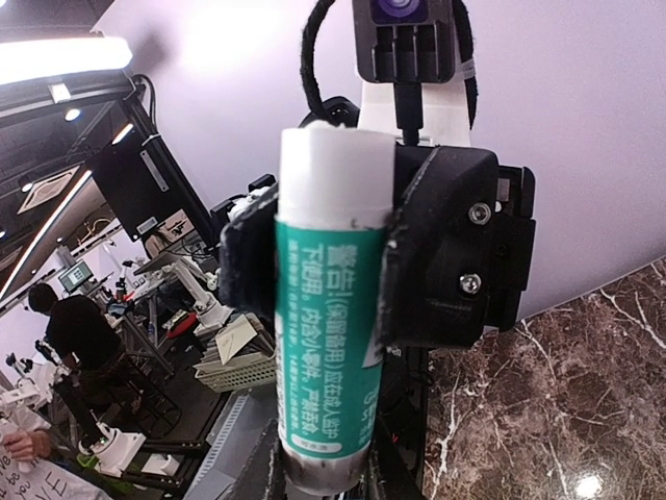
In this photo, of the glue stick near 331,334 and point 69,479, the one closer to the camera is the glue stick near 331,334.
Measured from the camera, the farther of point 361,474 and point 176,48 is point 176,48.
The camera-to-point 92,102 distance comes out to 19.0 in.
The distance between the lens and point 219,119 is 23.2 in.
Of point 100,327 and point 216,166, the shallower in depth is point 216,166.
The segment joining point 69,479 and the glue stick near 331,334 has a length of 42.2 in.
